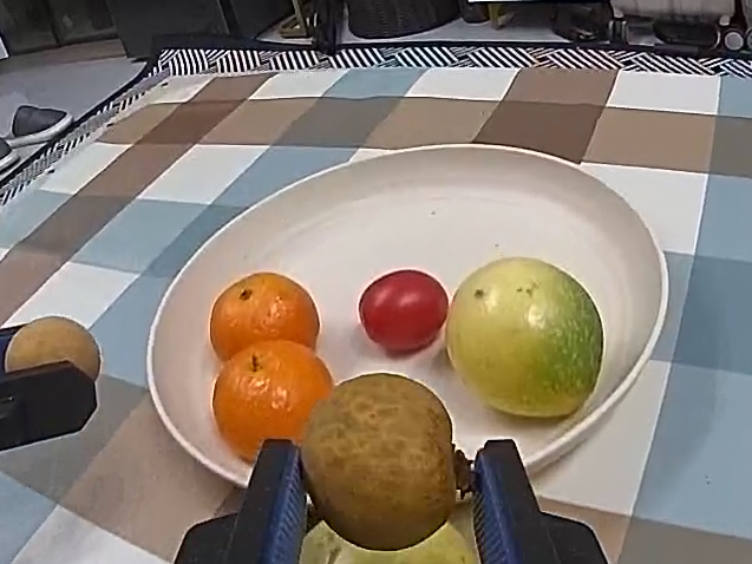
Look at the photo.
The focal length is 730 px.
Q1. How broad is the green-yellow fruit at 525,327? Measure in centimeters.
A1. About 4.7 cm.

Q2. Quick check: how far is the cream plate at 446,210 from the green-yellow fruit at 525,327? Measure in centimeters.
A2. About 13.9 cm.

